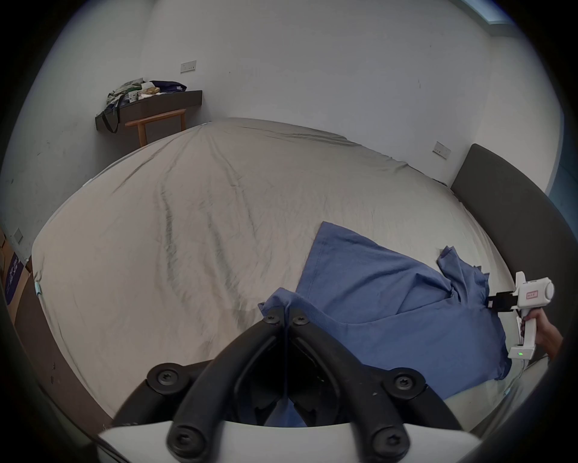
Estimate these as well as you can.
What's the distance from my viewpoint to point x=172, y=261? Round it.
22 cm

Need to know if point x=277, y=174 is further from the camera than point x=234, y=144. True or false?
false

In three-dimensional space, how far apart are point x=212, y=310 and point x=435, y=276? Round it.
40 cm

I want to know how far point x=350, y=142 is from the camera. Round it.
102 cm

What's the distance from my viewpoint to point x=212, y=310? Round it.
18 cm

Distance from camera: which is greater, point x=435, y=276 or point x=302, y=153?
point x=302, y=153

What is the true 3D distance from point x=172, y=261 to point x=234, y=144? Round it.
56 cm

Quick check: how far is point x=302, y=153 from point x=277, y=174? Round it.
25 cm

